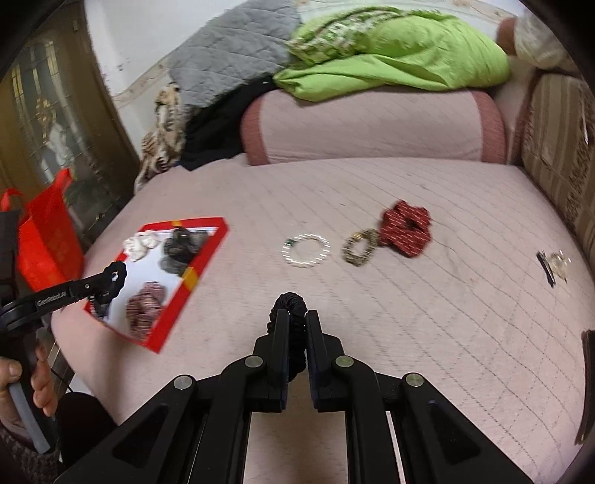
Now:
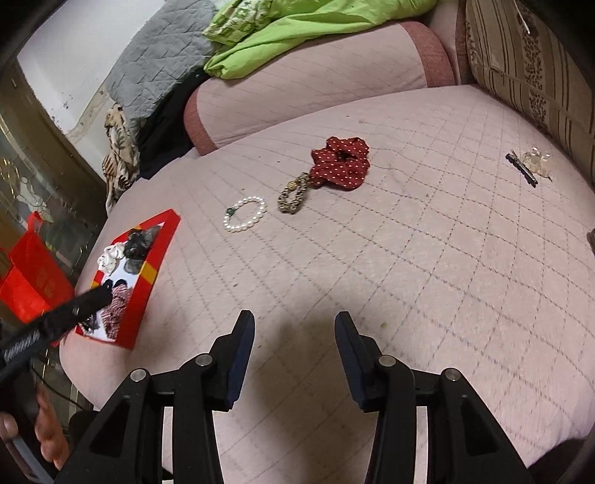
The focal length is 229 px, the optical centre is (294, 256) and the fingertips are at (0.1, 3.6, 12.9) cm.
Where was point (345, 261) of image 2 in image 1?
[401, 325]
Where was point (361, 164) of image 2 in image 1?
[425, 237]
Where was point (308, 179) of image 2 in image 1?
[378, 238]
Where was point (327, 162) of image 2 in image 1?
[397, 227]
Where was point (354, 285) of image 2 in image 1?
[406, 347]
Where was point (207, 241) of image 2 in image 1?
[261, 265]
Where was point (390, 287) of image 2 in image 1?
[433, 355]
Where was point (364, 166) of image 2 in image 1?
[426, 239]
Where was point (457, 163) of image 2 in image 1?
[498, 253]
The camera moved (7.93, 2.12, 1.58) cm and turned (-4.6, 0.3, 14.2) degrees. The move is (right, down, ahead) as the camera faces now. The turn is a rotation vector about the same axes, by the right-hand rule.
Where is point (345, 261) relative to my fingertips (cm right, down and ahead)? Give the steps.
Match in image 1: (401, 325)
Lens distortion: too large to triangulate
Estimated depth ≈ 20.7 cm
Right of the camera = (x - centre x) * depth / focal length = (345 - 294) * 20.7 / 229 = 4.6 cm
Down from the camera = (y - centre y) * depth / focal length = (261 - 256) * 20.7 / 229 = 0.5 cm
Offset = (right, down, depth) - fingertips = (4.6, 0.5, 20.7) - (0.1, 3.6, 12.9) = (4.5, -3.1, 7.8) cm
Would the fingertips close on that exact spot? no
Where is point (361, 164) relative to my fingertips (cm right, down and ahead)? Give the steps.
Match in image 1: (425, 237)
Lens distortion: too large to triangulate
Estimated depth ≈ 24.7 cm
Right of the camera ≈ 8.0 cm
Down from the camera ≈ -10.9 cm
Offset = (right, down, depth) - fingertips = (8.0, -10.9, 24.7) - (0.1, 3.6, 12.9) = (7.9, -14.5, 11.8) cm
Would the fingertips close on that exact spot? no
